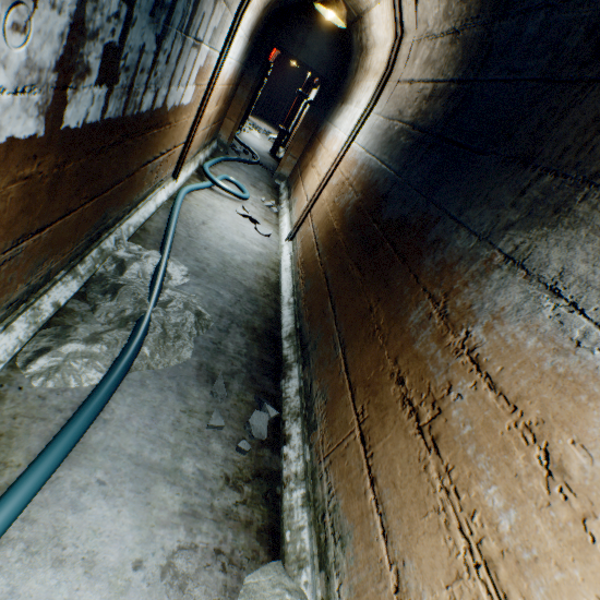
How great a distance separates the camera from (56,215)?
162cm

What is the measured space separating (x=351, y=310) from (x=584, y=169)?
4.42 ft

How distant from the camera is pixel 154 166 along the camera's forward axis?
3081 millimetres

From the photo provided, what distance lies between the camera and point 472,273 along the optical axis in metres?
1.50

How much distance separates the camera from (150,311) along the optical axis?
7.55 ft

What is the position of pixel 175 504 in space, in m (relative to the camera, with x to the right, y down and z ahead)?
(-0.57, 0.93, 1.57)

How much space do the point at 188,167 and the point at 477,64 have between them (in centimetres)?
385

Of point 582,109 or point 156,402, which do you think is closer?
point 582,109

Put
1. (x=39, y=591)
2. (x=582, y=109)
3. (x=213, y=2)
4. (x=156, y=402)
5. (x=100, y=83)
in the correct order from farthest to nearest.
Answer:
(x=213, y=2) → (x=156, y=402) → (x=100, y=83) → (x=582, y=109) → (x=39, y=591)

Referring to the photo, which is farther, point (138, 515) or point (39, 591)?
point (138, 515)

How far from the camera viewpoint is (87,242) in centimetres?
226

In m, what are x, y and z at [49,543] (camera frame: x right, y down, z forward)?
(-0.92, 0.89, 1.23)

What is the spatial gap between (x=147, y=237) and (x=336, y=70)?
5.64 metres

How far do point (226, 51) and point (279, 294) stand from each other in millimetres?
2621

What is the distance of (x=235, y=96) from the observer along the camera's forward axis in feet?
22.5

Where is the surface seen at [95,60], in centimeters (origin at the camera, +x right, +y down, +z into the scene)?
(-81, -94, 134)

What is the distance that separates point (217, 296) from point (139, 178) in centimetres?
115

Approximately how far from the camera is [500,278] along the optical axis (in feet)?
4.46

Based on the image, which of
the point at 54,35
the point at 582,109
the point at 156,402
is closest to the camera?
the point at 54,35

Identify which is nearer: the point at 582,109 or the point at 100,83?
the point at 582,109

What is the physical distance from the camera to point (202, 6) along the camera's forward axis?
7.58 ft

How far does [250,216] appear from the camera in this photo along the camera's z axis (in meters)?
4.94

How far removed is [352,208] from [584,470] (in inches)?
101
